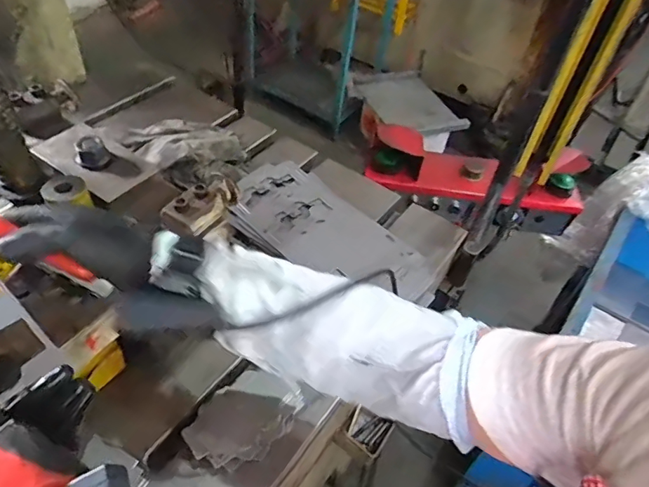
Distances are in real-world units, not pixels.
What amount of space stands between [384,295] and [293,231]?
0.318 m

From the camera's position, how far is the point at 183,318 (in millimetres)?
351

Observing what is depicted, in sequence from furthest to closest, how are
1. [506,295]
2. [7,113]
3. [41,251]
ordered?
[506,295], [7,113], [41,251]

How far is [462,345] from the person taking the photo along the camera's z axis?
334mm

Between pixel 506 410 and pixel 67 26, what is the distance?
3.388 feet

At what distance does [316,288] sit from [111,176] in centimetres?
36.5

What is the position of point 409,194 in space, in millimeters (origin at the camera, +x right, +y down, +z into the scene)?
(234, -135, 1354)

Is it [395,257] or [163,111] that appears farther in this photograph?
[163,111]

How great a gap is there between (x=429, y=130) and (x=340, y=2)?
85.6 centimetres

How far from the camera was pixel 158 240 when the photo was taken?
37.7 cm

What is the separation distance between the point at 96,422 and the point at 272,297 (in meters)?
0.313

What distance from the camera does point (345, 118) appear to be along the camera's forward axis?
284.8 cm

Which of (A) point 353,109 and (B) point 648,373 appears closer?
(B) point 648,373

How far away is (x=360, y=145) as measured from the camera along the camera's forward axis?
9.406ft

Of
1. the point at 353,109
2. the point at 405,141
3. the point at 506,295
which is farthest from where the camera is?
the point at 353,109

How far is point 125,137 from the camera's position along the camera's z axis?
83.8cm

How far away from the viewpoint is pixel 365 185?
887 millimetres

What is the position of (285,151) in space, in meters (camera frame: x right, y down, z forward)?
(-0.078, -0.187, 0.994)

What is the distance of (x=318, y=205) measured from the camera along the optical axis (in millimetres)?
728

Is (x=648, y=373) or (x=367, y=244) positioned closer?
(x=648, y=373)

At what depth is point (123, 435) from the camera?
54.6 centimetres

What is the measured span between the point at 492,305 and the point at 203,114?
118.2 centimetres

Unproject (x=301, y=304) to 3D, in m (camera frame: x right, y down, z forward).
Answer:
(-0.017, 0.046, 0.368)
